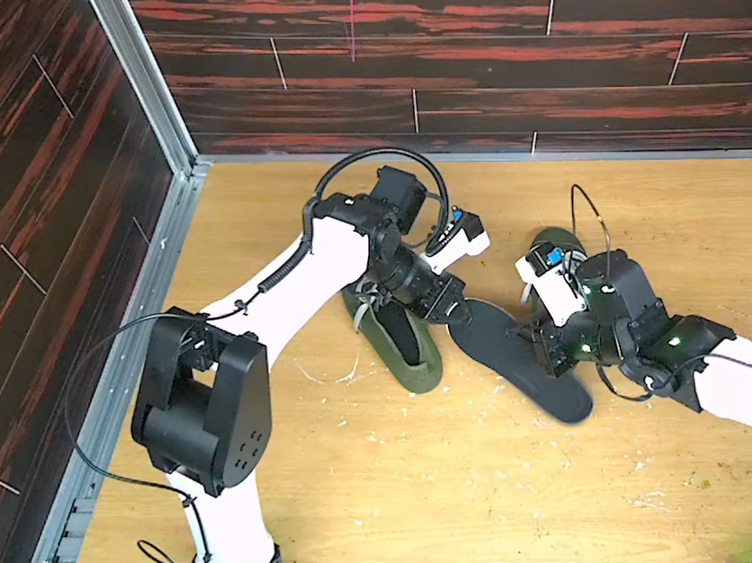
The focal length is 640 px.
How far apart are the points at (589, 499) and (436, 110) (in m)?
0.684
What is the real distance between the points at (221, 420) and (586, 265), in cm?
38.6
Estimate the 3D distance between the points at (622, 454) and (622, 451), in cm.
0.8
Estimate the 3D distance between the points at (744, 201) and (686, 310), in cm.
28.4
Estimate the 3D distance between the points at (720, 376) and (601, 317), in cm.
13.2
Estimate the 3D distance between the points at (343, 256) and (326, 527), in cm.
42.4
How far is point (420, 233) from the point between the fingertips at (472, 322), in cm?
15.3
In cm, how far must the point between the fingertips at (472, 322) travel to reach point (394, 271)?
16.0
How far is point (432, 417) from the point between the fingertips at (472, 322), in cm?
16.7
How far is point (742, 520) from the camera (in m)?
0.821
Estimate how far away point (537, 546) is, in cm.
80.3
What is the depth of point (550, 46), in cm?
105.0
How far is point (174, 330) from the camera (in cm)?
49.0
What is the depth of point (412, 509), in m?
0.831
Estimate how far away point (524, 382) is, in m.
0.847
